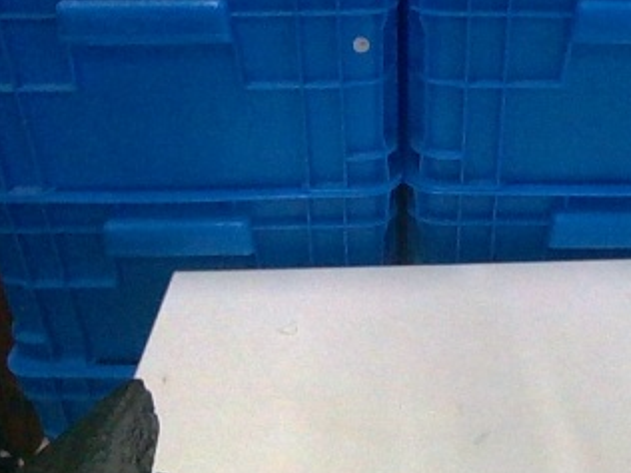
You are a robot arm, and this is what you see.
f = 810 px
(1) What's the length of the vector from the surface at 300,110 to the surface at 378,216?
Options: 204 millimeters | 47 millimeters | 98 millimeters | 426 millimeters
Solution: 98 millimeters
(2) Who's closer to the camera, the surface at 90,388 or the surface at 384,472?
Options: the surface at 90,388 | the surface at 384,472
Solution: the surface at 384,472
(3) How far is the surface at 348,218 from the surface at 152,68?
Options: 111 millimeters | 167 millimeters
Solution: 167 millimeters
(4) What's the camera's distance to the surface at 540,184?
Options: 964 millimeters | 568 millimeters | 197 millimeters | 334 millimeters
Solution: 568 millimeters
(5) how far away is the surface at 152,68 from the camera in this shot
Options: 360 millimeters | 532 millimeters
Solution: 532 millimeters
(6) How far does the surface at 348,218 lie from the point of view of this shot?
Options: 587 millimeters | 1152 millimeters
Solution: 587 millimeters
